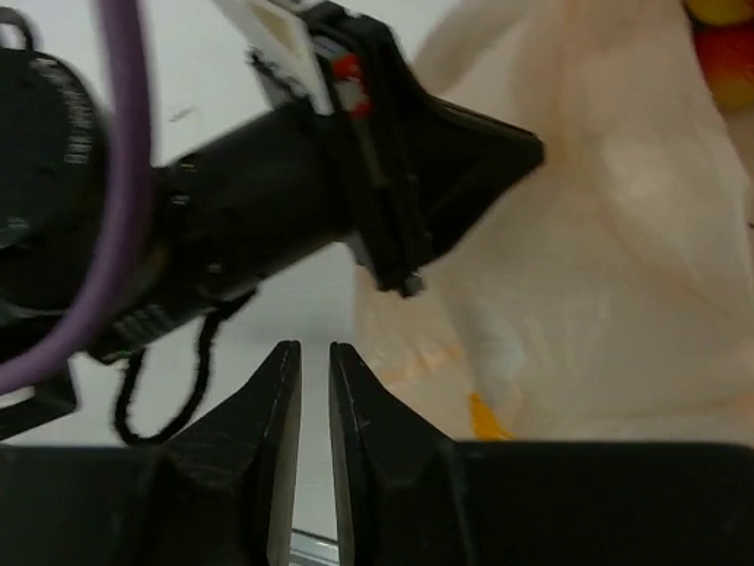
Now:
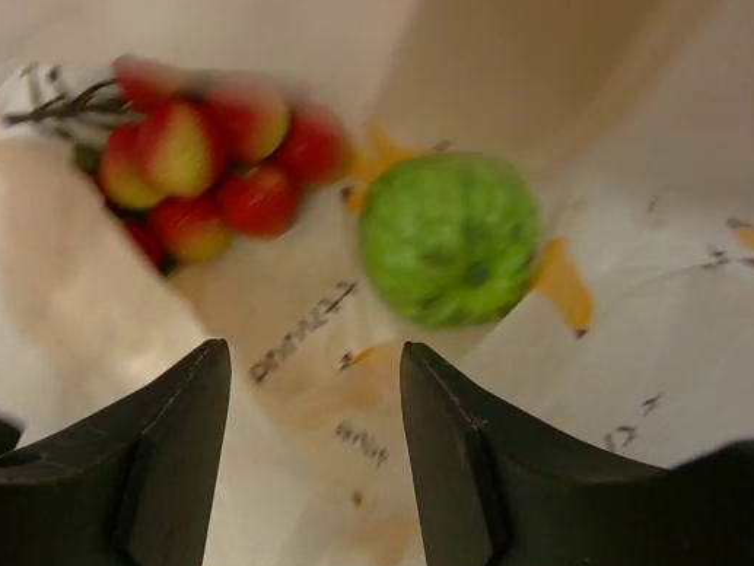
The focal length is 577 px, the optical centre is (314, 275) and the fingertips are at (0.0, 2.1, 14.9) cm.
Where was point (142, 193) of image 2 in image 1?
[725, 6]
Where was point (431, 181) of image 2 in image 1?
out of view
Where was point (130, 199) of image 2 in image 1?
[703, 9]
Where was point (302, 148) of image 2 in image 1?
out of view
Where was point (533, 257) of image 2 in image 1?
out of view
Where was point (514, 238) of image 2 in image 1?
out of view
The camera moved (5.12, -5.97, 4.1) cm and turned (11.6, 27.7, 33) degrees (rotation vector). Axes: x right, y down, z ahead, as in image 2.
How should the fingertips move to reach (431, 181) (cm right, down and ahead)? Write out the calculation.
In image 1: out of view, so can't triangulate
Estimated depth ≈ 21.3 cm
Right of the camera = (x - centre x) · depth / focal length = (431 - 314) · 21.3 / 577 = 4.3 cm
Down from the camera = (y - centre y) · depth / focal length = (181 - 275) · 21.3 / 577 = -3.5 cm
Offset = (right, down, depth) - fingertips = (4.3, -3.5, 21.3) - (0.0, 2.1, 14.9) = (4.3, -5.6, 6.4) cm
Is that point where the fingertips would close? no
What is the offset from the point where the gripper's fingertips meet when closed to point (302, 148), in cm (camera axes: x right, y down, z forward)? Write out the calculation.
In image 1: out of view, so can't triangulate
Estimated depth ≈ 25.1 cm
Right of the camera = (x - centre x) · depth / focal length = (302 - 314) · 25.1 / 577 = -0.5 cm
Down from the camera = (y - centre y) · depth / focal length = (148 - 275) · 25.1 / 577 = -5.5 cm
Offset = (right, down, depth) - fingertips = (-0.5, -5.5, 25.1) - (0.0, 2.1, 14.9) = (-0.5, -7.6, 10.2) cm
Is that point where the fingertips would close? no
